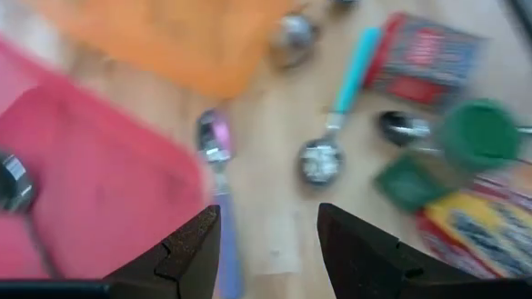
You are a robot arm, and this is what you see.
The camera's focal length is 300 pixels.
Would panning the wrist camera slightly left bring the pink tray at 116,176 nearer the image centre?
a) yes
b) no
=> a
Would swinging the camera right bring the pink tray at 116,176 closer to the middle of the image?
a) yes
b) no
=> b
